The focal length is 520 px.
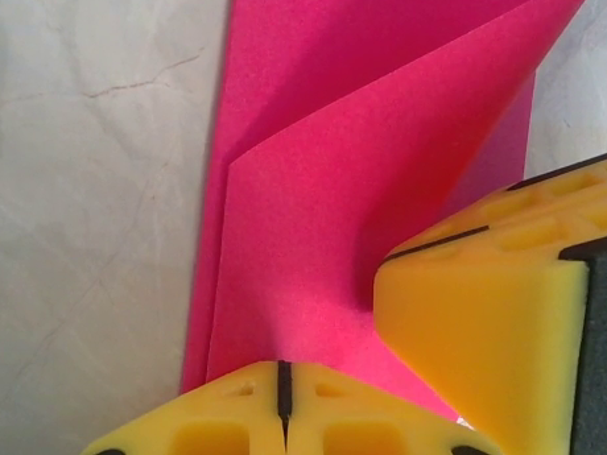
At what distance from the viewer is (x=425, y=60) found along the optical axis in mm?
103

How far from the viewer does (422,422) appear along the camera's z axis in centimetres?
7.0

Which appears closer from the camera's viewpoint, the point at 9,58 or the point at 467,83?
the point at 9,58

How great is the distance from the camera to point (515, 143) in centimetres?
13.4

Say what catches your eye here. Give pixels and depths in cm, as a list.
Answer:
- paper (368, 116): 9.5 cm

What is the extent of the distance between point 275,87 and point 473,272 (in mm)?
42

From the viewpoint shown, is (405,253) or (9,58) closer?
(9,58)

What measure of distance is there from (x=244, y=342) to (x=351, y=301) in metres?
0.025

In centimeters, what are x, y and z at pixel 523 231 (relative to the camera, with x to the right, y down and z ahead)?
(3.5, 0.1, 8.4)

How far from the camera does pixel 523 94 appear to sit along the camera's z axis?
0.132 m

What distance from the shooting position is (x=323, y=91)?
0.089 m

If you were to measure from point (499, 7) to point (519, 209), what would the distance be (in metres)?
0.048

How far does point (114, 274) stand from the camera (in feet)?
0.240

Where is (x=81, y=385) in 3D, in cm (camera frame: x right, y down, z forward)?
(-3.2, 2.2, 7.3)

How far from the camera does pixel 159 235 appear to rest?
0.076m

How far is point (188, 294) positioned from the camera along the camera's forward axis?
0.268ft
